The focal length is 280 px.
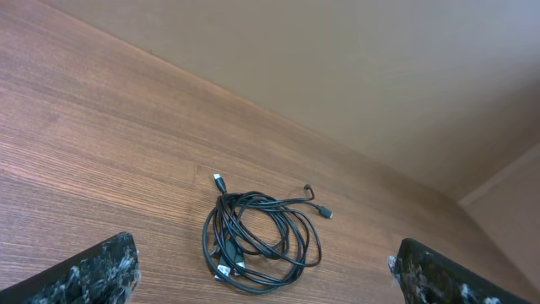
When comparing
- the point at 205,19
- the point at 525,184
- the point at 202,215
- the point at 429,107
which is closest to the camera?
the point at 202,215

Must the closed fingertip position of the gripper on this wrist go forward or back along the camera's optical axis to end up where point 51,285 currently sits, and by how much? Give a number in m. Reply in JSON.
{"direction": "back", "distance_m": 0.036}

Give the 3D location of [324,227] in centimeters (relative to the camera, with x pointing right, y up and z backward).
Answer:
(8.2, -11.3, -41.5)

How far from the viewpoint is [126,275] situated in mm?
89

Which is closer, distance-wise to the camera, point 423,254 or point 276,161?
point 423,254

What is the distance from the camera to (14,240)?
0.197 meters

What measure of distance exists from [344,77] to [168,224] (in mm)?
504

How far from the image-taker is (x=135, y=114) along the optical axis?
37.6 cm

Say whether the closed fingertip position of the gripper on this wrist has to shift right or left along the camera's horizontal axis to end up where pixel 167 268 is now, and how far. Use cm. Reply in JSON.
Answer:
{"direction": "left", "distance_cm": 9.0}

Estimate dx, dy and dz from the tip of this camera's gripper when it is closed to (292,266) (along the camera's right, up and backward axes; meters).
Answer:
(0.027, -0.100, -0.227)

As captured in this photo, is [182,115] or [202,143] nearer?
[202,143]

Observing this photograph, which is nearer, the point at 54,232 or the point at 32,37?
the point at 54,232

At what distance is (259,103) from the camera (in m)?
0.640

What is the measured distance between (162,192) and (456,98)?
0.733 m

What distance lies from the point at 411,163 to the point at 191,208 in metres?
0.727

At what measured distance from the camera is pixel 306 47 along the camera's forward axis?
57.1 cm

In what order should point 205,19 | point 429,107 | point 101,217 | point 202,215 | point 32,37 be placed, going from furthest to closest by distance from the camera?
1. point 429,107
2. point 205,19
3. point 32,37
4. point 202,215
5. point 101,217

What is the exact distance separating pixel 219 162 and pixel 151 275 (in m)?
0.192

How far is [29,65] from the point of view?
337mm

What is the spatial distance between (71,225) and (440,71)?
74.6cm

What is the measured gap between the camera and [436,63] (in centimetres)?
62.7

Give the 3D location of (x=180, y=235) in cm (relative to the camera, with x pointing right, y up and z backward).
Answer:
(-9.0, -8.2, -27.3)

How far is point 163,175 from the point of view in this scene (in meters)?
0.321

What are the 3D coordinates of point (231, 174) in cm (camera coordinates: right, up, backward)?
(-5.5, -3.1, -39.0)

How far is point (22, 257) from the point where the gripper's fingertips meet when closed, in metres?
0.204

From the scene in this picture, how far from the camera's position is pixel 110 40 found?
0.492m

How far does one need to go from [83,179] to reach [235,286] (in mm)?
178
